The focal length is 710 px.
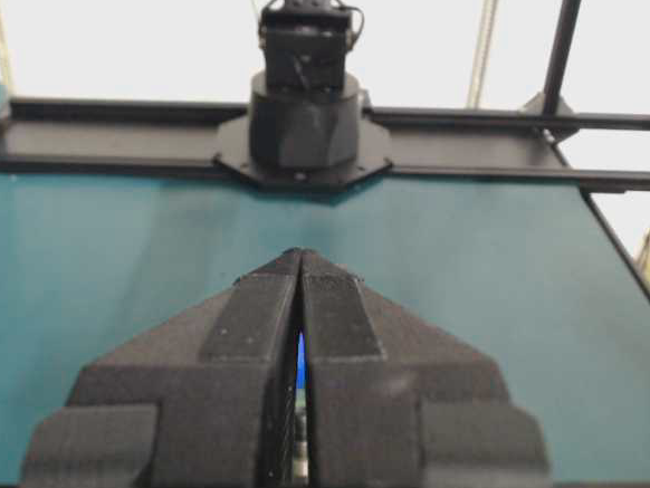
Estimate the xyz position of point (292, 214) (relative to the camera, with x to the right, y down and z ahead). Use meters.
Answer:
(-0.036, -0.032, 0.784)

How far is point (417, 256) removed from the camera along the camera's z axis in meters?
0.707

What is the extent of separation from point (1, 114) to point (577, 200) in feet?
2.665

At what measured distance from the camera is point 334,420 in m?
0.079

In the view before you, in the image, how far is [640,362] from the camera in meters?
0.566

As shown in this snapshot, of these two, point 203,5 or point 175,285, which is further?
point 203,5

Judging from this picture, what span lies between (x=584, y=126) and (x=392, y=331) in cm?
99.6

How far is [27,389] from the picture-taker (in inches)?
21.39

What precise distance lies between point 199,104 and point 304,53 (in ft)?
1.179

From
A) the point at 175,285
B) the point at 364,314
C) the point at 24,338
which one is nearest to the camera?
the point at 364,314

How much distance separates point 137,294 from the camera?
2.138 feet

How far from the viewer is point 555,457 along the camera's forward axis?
0.481 metres

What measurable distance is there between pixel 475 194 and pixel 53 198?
1.612 ft

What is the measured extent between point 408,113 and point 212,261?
1.474ft

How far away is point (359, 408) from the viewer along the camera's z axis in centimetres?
8.0

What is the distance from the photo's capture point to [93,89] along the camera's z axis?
1470 mm

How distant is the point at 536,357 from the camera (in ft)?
1.874

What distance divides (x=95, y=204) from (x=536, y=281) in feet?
1.604

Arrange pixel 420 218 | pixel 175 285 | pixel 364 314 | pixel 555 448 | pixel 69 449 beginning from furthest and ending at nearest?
pixel 420 218 > pixel 175 285 > pixel 555 448 > pixel 364 314 > pixel 69 449

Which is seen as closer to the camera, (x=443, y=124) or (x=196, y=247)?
(x=196, y=247)

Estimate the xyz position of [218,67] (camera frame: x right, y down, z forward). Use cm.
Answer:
(-21.6, -35.8, 143.7)

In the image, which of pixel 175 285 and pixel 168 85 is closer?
pixel 175 285

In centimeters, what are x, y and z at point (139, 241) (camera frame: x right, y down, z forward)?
(-19.3, -0.2, 73.6)
